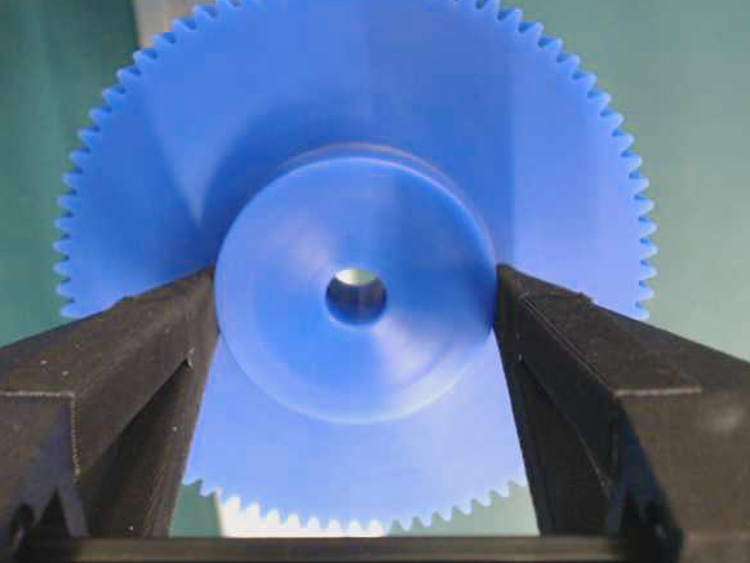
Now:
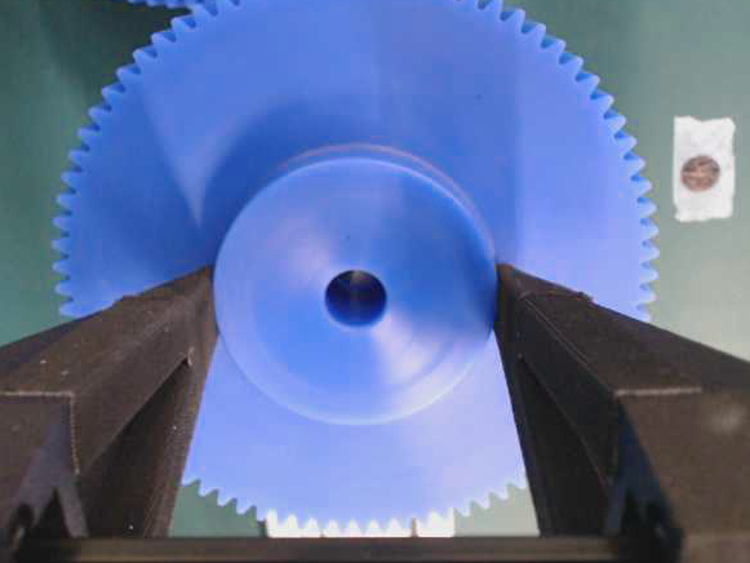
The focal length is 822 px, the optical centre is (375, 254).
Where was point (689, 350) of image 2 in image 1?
on the gripper
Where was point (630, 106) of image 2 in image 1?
hidden
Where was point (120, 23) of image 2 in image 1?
[106, 23]
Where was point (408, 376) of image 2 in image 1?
moved
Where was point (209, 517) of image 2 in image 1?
hidden
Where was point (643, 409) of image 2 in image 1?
on the gripper
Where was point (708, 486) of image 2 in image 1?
on the gripper
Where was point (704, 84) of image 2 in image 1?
hidden
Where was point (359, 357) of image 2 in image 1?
moved
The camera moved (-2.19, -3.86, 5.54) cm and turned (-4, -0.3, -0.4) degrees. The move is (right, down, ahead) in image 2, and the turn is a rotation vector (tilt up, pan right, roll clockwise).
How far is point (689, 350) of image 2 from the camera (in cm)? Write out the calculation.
Same point in image 1: it moves with the camera, so can't triangulate
Estimated depth ≈ 11.0 cm
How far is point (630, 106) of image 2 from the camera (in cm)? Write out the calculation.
Same point in image 1: hidden, so can't triangulate
Estimated depth ≈ 23.8 cm
